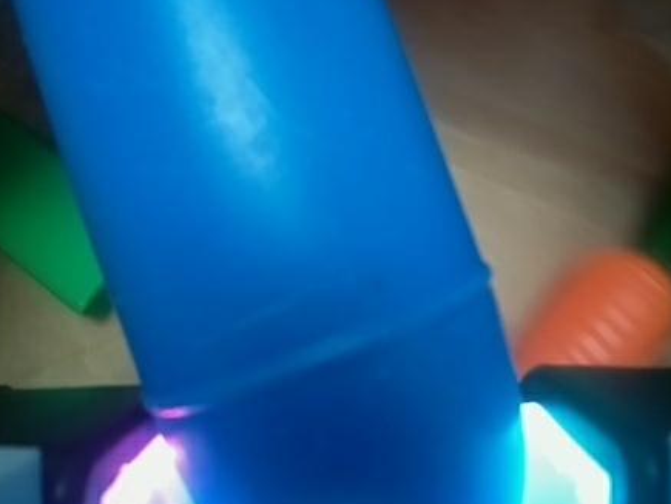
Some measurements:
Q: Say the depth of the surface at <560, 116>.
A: The range from the camera to the surface at <560, 116> is 14.7 cm.
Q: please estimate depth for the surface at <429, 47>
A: The distance from the camera to the surface at <429, 47> is 14.2 cm.
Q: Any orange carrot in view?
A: Yes
